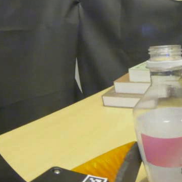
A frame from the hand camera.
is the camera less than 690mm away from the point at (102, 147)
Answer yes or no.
yes
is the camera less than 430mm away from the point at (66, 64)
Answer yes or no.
no
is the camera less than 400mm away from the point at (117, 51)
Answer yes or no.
no
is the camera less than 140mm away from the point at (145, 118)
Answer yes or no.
yes
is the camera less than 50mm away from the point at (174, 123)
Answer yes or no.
no
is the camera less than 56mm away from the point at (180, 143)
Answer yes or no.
no
